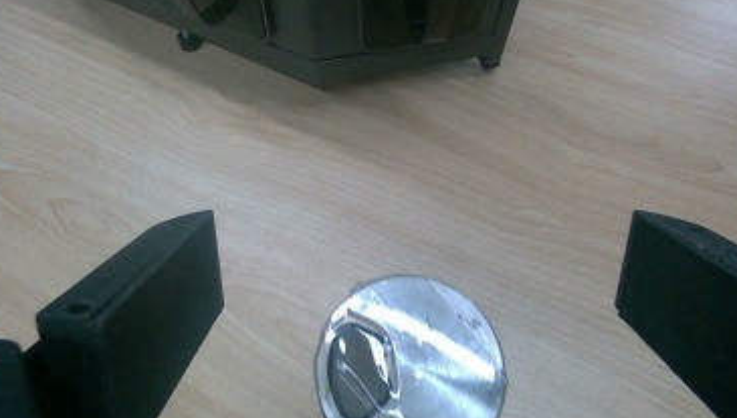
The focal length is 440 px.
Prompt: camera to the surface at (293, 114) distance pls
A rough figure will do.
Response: roughly 30 cm

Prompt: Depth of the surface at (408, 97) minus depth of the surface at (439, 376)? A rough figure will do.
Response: roughly 19 cm

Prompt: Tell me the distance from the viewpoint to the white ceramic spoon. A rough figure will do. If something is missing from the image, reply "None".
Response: None

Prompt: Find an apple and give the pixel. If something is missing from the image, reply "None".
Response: None

